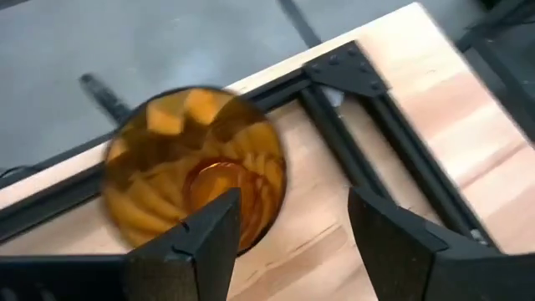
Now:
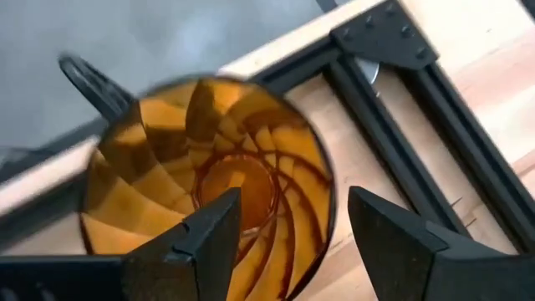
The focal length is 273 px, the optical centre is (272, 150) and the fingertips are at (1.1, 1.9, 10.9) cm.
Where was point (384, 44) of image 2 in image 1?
[346, 77]
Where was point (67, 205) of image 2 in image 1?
[64, 203]
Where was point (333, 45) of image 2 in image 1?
[304, 76]
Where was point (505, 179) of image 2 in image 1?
[446, 190]
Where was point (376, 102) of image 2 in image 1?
[338, 121]
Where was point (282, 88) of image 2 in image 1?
[262, 108]
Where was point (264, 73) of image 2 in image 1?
[249, 95]
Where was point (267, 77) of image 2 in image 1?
[250, 98]
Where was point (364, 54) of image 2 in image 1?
[329, 84]
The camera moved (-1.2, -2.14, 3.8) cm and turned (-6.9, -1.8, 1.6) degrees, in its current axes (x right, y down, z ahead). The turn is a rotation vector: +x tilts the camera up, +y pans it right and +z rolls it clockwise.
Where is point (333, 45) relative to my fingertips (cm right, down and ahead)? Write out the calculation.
Same point in image 1: (304, 76)
Lens distortion: small
With the camera's turn undone = (304, 76) rotated by (6.9, 1.8, -1.6) degrees = (312, 38)
Shift in x = 312 − 333 = -21 px
Pixels from centre = 312 − 272 = 40 px
Depth = (focal length × move right − pixels from centre × move ahead) / shift = (273 × (-1.2) − 40 × 3.8) / (-21) = (-327.6 − 152) / (-21) = -479.6 / (-21) = 22.8 cm
Right of the camera = (x − centre x) × depth / focal length = (333 − 272) × 22.8 / 273 = 5.1 cm
Down from the camera = (y − centre y) × depth / focal length = (45 − 150) × 22.8 / 273 = -8.8 cm
From the fingertips = (right, down, depth) − fingertips = (5.1, -8.8, 22.8) − (1.1, 1.9, 10.9) = (4.0, -10.7, 11.9) cm
Between the fingers? no
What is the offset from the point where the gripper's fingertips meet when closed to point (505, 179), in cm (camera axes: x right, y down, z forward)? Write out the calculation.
Same point in image 1: (446, 190)
Lens distortion: small
With the camera's turn undone = (446, 190) rotated by (6.9, 1.8, -1.6) degrees = (457, 152)
Shift in x = 457 − 505 = -48 px
Pixels from centre = 457 − 272 = 185 px
Depth = (focal length × move right − pixels from centre × move ahead) / shift = (273 × (-1.2) − 185 × 3.8) / (-48) = (-327.6 − 703) / (-48) = -1030.6 / (-48) = 21.5 cm
Right of the camera ≈ 18.6 cm
Down from the camera ≈ 2.3 cm
From the fingertips = (right, down, depth) − fingertips = (18.6, 2.3, 21.5) − (1.1, 1.9, 10.9) = (17.5, 0.4, 10.6) cm
Between the fingers? no
